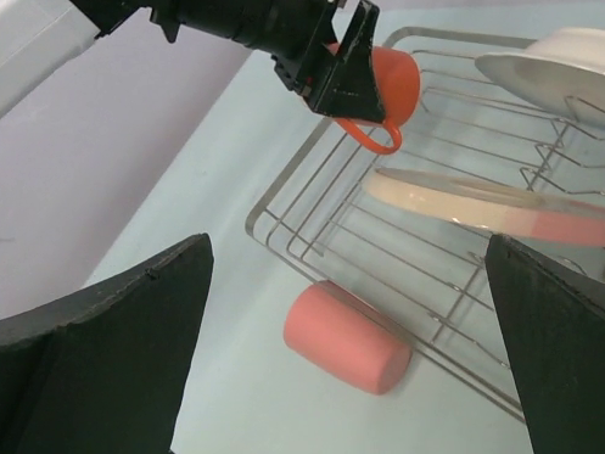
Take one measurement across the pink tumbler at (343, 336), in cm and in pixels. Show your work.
Real size ≈ 11.7 cm
Edges: (293, 304), (403, 374)
Apparent size = √((403 − 293)² + (374 − 304)²) = 130 px
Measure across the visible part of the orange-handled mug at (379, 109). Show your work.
Real size ≈ 9.8 cm
Edges: (361, 145), (408, 55)
Apparent size = √((408 − 361)² + (145 − 55)²) = 102 px
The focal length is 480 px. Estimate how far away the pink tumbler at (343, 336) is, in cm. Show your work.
Depth = focal length × real size / apparent size = 480 × 11.7 / 130 = 43.2 cm
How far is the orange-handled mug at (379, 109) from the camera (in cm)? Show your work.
Depth = focal length × real size / apparent size = 480 × 9.8 / 102 = 46.1 cm
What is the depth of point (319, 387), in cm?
48.3
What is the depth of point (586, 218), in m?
0.27
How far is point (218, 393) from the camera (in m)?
0.54
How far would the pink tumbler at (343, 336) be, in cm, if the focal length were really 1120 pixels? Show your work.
Depth = focal length × real size / apparent size = 1120 × 11.7 / 130 = 100.8 cm
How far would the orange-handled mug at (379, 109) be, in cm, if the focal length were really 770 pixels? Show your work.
Depth = focal length × real size / apparent size = 770 × 9.8 / 102 = 74.0 cm
